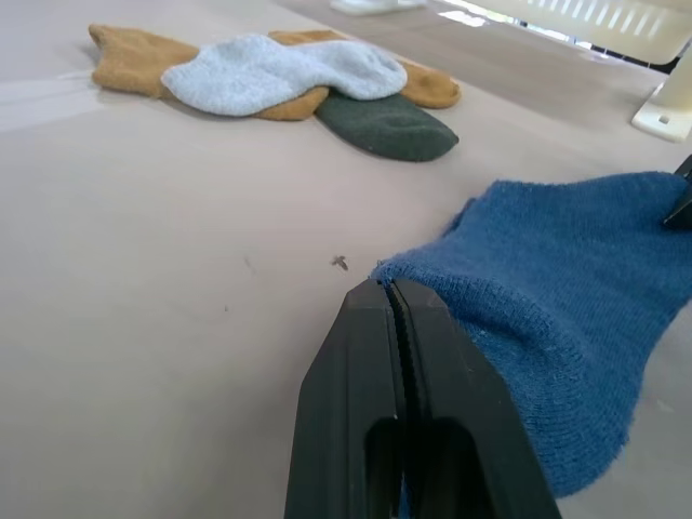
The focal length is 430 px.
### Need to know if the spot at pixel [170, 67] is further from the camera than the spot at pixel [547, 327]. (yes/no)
Yes.

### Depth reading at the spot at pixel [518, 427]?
58 mm.

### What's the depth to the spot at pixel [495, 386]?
63 mm.

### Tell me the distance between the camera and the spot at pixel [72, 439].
107 mm.

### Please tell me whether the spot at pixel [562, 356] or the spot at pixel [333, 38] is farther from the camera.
The spot at pixel [333, 38].

